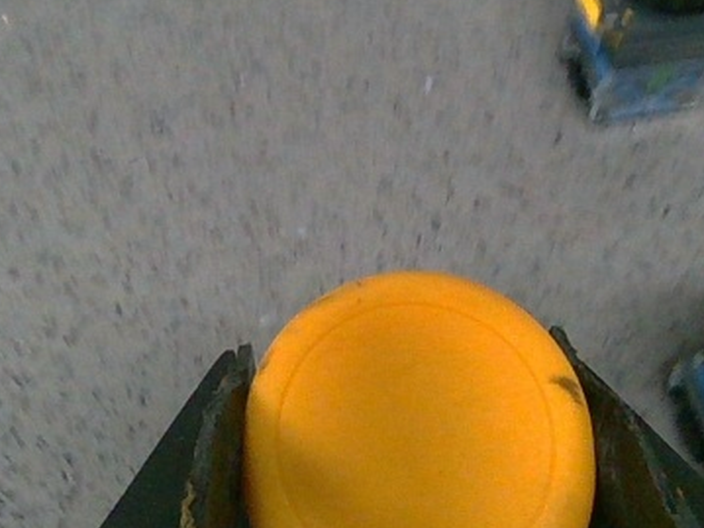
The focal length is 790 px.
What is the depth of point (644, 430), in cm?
8.1
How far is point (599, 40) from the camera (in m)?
0.212
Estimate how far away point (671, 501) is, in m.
0.071
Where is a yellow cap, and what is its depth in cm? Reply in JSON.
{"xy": [420, 428], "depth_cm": 8.0}
